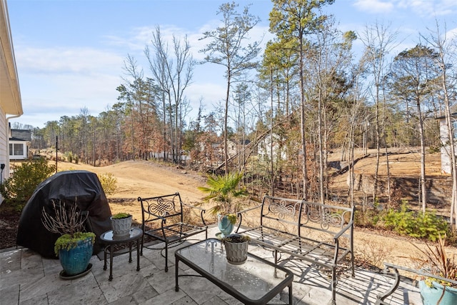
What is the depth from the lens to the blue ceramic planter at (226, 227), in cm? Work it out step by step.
Opposite edges: (225, 214), (225, 236)
True size across the line of sight ≈ 31.0 cm
Apparent size = 236 − 214 = 22 px
Focal length ≈ 210 px
Distance from the camera = focal length × true size ÷ apparent size = 210 × 31.0 ÷ 22 = 295.9 cm
